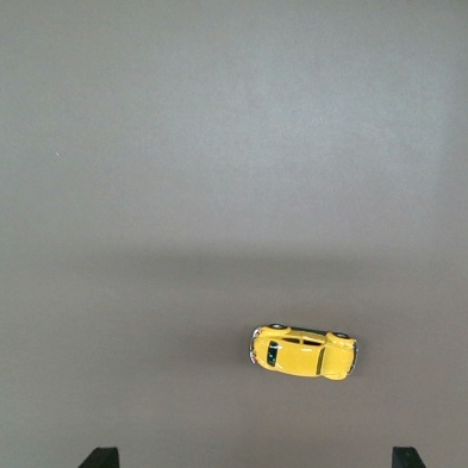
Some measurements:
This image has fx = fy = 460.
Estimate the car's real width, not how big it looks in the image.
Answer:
4.9 centimeters
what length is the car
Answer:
11.0 centimeters
